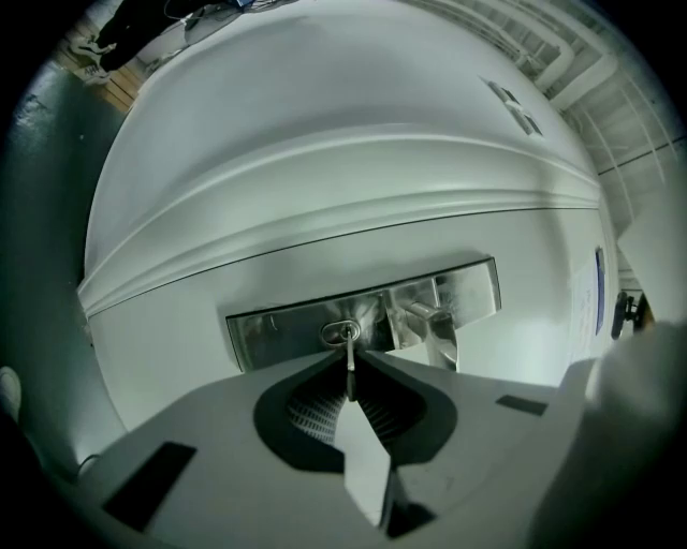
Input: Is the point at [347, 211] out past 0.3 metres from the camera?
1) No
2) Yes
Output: 1
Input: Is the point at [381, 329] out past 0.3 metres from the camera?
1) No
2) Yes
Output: 1
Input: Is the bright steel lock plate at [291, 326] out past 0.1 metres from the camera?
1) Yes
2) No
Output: 1
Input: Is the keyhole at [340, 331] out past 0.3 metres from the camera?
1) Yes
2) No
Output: 2
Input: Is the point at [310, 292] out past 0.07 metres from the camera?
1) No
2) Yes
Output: 2
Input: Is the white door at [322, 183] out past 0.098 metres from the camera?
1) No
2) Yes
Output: 2
